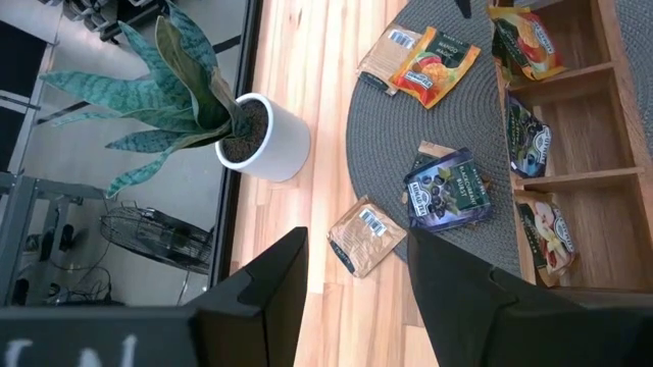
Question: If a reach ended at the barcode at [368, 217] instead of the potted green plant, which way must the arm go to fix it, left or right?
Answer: left

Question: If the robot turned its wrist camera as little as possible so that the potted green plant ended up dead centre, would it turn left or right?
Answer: left

